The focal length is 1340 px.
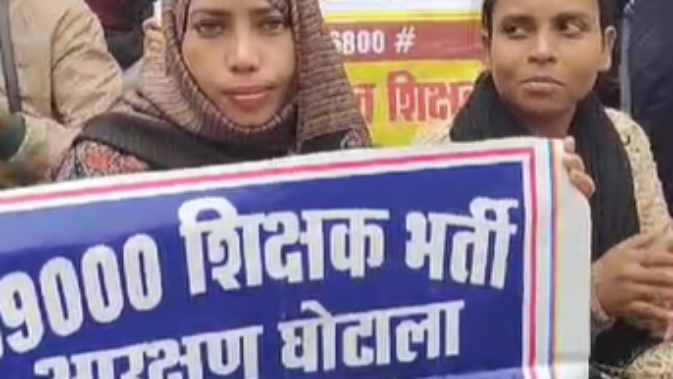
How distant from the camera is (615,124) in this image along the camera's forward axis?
263cm

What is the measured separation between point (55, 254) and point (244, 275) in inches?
10.7

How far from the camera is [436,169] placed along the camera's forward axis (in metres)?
2.02

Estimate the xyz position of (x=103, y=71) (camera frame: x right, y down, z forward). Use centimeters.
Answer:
(-53, -27, 309)

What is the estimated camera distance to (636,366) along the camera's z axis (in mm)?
2421

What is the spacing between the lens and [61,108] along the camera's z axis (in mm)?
3077

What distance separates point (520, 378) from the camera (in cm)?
207

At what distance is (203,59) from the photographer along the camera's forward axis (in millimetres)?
2349

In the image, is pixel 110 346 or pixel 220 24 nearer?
pixel 110 346

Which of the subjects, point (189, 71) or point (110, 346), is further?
point (189, 71)

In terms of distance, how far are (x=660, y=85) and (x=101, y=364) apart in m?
2.19

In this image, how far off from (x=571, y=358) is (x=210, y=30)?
839 mm

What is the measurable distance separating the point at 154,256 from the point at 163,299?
0.22 ft

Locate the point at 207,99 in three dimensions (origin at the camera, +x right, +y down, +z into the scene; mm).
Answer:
(-226, -157, 2365)

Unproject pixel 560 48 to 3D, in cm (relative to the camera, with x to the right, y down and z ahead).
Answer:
(42, -27, 255)

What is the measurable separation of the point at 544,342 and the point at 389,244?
299 millimetres

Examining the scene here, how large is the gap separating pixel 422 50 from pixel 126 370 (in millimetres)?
1751

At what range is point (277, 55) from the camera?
2358 millimetres

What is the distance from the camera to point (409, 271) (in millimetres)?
2018

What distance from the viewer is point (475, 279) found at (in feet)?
6.69
